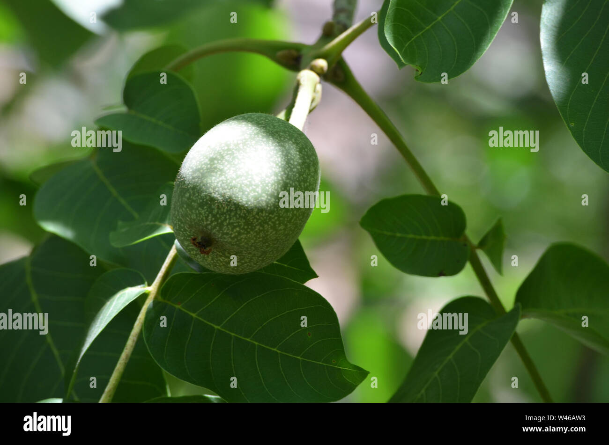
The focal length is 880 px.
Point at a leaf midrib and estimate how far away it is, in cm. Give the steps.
Location: (249, 339)
Opposite edges: (158, 300), (359, 371)
Apparent size = sqrt((359 - 158)**2 + (371 - 300)**2) = 213 px
True size ~ 6.0 cm
Distance = focal length * true size / apparent size = 880 * 6.0 / 213 = 24.8 cm
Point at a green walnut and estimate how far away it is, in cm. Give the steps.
Location: (244, 193)
Opposite edges: (201, 265), (286, 123)
Apparent size = sqrt((286 - 201)**2 + (265 - 123)**2) = 165 px
True size ~ 4.0 cm
Distance = focal length * true size / apparent size = 880 * 4.0 / 165 = 21.3 cm
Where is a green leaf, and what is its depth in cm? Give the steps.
Location: (249, 339)
Opposite edges: (147, 312), (367, 372)
Apparent size = sqrt((367 - 147)**2 + (372 - 312)**2) = 228 px
True size ~ 6.2 cm
Distance = focal length * true size / apparent size = 880 * 6.2 / 228 = 23.9 cm
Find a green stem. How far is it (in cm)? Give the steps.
Location: (431, 189)
Opposite edges: (341, 60), (550, 400)
Apparent size = sqrt((550 - 341)**2 + (400 - 60)**2) = 399 px
True size ~ 13.3 cm
Distance = focal length * true size / apparent size = 880 * 13.3 / 399 = 29.3 cm
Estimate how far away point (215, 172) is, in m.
0.212
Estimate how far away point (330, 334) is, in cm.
23.9
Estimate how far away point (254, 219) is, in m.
0.211
